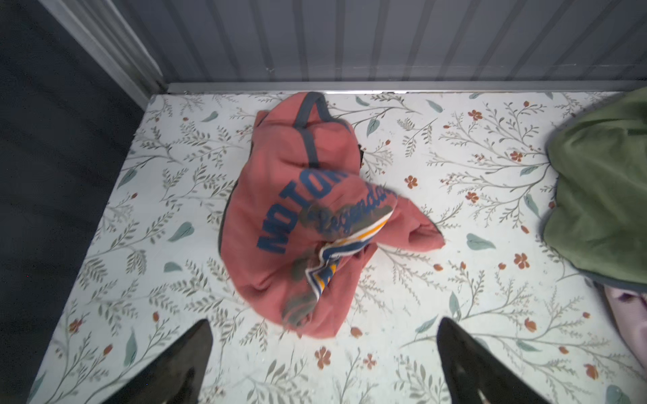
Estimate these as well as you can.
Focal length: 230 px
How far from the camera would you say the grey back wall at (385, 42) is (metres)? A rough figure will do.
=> Looks like 0.33 metres.
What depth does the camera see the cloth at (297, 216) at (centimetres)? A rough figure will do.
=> 20 centimetres.
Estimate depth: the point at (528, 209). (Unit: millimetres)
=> Somewhere near 272 millimetres.
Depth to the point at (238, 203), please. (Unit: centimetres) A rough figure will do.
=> Close to 21 centimetres.
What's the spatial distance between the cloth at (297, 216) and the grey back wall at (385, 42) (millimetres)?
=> approx 288 millimetres
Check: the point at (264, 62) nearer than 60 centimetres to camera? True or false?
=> true
